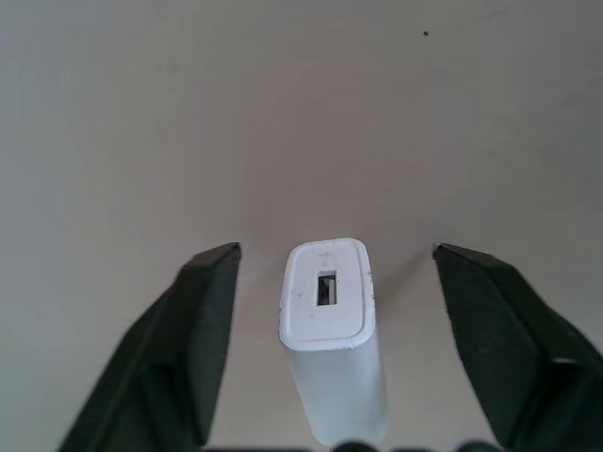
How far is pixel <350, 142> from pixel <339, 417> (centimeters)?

7.4 centimeters.

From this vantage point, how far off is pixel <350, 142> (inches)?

3.8 inches.

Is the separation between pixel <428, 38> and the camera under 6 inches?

Yep.

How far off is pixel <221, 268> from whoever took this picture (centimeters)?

8.9 centimeters.

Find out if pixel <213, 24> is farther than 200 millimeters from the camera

Nope.

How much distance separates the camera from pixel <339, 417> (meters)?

0.100 meters.

